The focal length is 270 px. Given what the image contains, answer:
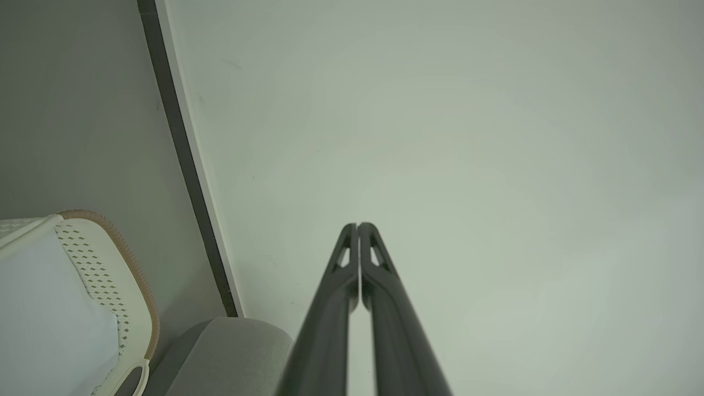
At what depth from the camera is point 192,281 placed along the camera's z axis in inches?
31.42

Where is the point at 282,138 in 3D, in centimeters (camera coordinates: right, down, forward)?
(-17.8, -18.2, 68.7)

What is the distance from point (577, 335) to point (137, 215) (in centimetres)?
146.0

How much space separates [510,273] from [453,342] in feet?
1.202

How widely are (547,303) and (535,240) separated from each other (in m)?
0.289

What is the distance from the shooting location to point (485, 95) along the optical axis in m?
0.619

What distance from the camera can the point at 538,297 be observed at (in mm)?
889

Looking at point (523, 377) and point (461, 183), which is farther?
point (523, 377)

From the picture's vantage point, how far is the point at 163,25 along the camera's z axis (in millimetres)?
568

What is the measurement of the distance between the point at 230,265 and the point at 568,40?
3.574 feet

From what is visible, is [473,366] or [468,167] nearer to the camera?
[468,167]

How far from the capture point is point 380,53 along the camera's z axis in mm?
592

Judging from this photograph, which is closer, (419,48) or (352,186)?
(419,48)

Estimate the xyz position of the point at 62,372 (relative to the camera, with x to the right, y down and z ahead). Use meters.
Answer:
(-0.428, 0.241, 0.362)

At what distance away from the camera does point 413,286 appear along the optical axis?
896mm

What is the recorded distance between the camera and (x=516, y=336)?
984mm

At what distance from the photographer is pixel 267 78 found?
2.046 ft
